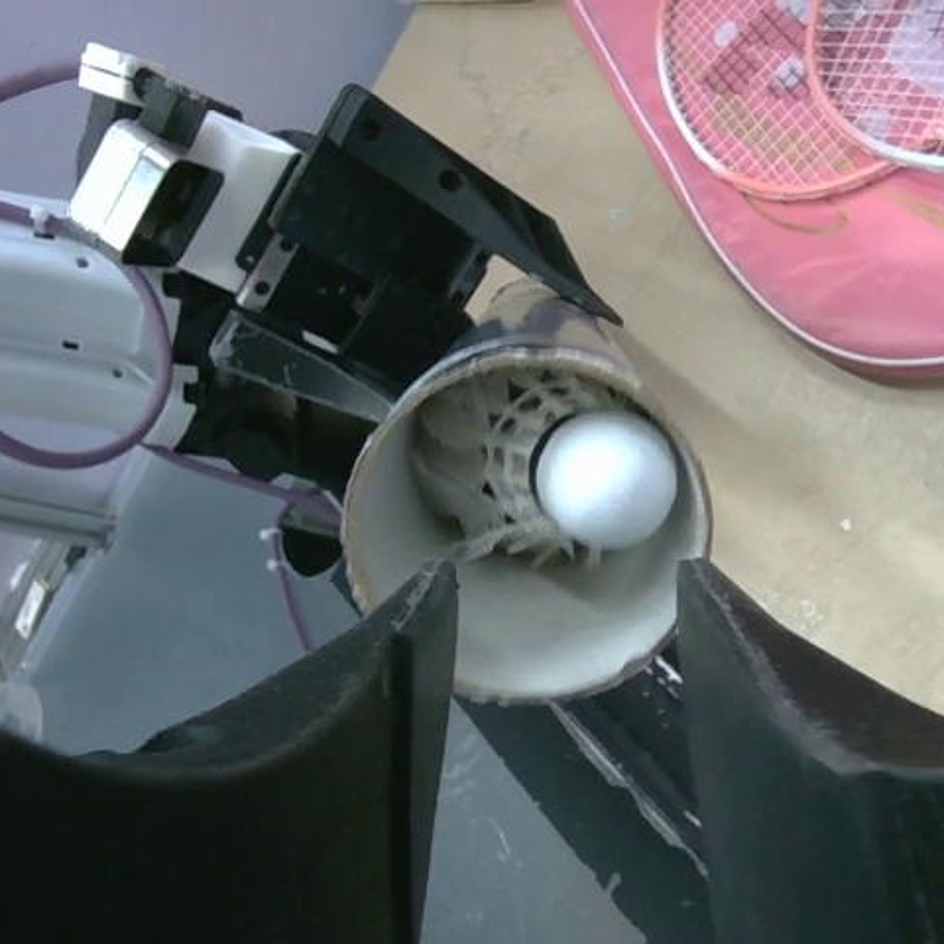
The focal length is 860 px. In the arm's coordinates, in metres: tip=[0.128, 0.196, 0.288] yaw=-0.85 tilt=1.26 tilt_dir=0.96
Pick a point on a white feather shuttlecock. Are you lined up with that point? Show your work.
White feather shuttlecock: pixel (488, 417)
Spot straight below the gripper: (661, 595)
Gap right in the picture: about -0.027 m
Gap up in the picture: about 0.037 m
Picture right, in the arm's axes = (cos(yaw), sin(yaw)) = (cos(-0.85), sin(-0.85)) = (0.660, -0.751)
Picture up, in the arm's axes = (-sin(yaw), cos(yaw)) = (0.751, 0.660)
Move = gap right * picture right + gap up * picture up = -0.027 * (0.660, -0.751) + 0.037 * (0.751, 0.660) = (0.010, 0.045) m
Goal = tip + move = (0.128, 0.196) + (0.010, 0.045) = (0.138, 0.241) m
Distance to move = sqrt(0.010^2 + 0.045^2) = 0.046 m
Lined up (within 0.02 m)? 0.046 >= 0.02, so no
